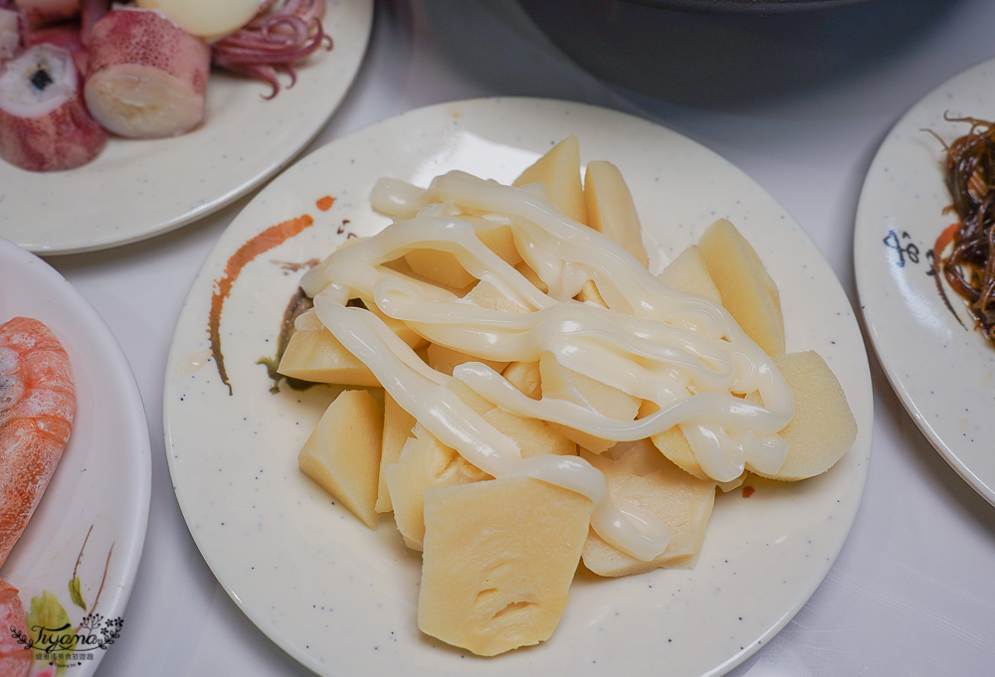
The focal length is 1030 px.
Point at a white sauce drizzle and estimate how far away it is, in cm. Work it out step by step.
Position in the image: (560, 327)
Endpoints: (337, 252), (783, 450)
Apparent size = sqrt((783 - 337)^2 + (450 - 252)^2) = 488 px
Actual size ≈ 14.6 cm
Depth = focal length * actual size / apparent size = 1030 * 14.6 / 488 = 30.8 cm
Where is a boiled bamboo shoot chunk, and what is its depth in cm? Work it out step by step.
Position in the image: (499, 563)
Endpoints: (446, 640), (551, 485)
Apparent size = sqrt((551 - 446)^2 + (640 - 485)^2) = 187 px
Actual size ≈ 5.1 cm
Depth = focal length * actual size / apparent size = 1030 * 5.1 / 187 = 28.1 cm
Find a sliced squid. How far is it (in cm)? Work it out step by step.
Position in the image: (145, 75)
Endpoints: (105, 14), (184, 132)
Apparent size = sqrt((184 - 105)^2 + (132 - 14)^2) = 142 px
Actual size ≈ 5.2 cm
Depth = focal length * actual size / apparent size = 1030 * 5.2 / 142 = 37.7 cm
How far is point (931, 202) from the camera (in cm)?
36.5
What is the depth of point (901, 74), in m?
0.435
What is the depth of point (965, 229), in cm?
36.0
